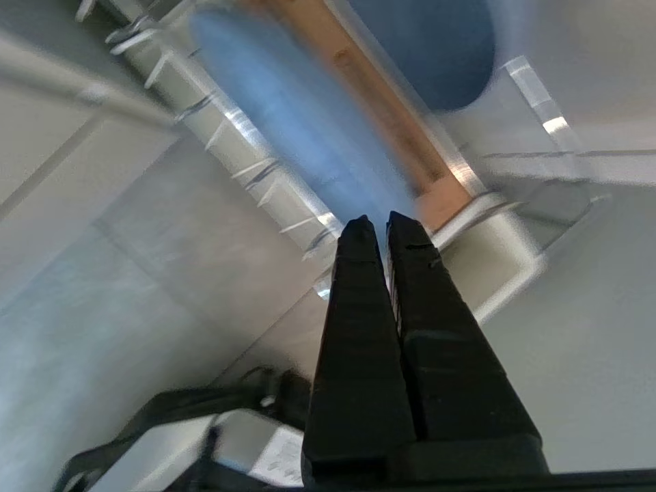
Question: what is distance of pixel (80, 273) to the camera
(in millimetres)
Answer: Somewhere near 882 mm.

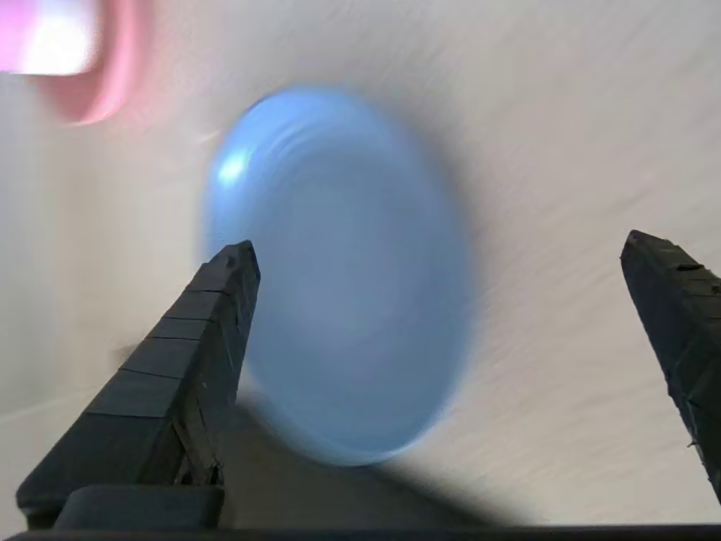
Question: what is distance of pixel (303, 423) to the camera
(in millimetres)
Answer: Somewhere near 309 mm.

